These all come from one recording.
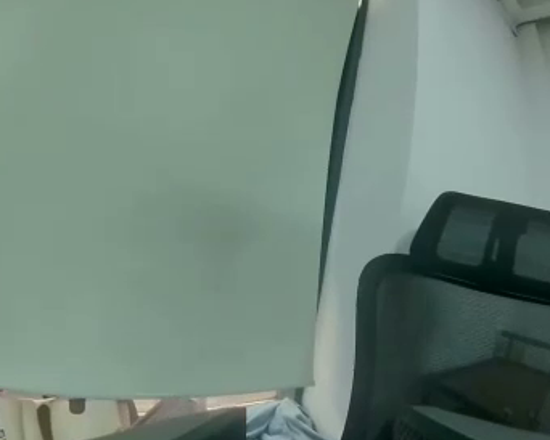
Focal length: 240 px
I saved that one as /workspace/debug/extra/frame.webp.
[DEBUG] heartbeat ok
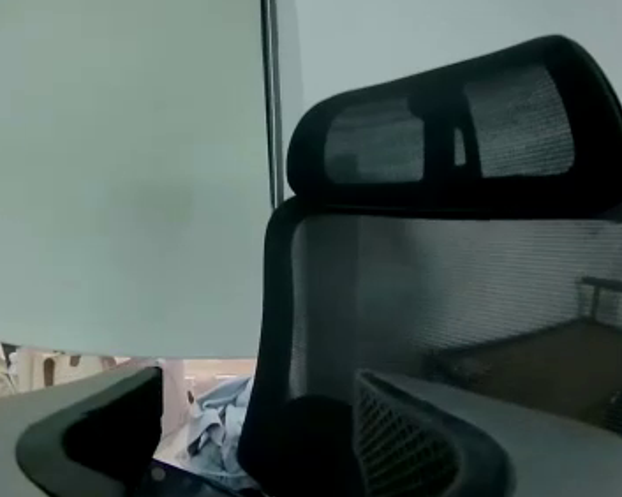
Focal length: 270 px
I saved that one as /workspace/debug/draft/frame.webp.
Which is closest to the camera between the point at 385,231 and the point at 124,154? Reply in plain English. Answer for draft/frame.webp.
Comparing the point at 385,231 with the point at 124,154, the nearer to the camera is the point at 385,231.
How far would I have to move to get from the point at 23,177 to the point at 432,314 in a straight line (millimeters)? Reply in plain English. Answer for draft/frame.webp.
As the crow flies, the point at 23,177 to the point at 432,314 is 979mm.
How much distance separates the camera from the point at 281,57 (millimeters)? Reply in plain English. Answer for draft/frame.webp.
Measured from the camera, the point at 281,57 is 590mm away.
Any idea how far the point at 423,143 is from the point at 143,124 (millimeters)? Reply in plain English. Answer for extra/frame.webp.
Between the point at 423,143 and the point at 143,124, the distance is 600mm.
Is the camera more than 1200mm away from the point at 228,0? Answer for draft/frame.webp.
No
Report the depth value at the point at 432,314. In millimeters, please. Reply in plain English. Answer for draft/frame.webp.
The point at 432,314 lies at roughly 302mm from the camera.
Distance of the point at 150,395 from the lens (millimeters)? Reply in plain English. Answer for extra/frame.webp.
The distance between the lens and the point at 150,395 is 435mm.
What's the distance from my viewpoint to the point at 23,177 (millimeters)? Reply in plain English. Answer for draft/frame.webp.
The distance from the camera to the point at 23,177 is 464mm.
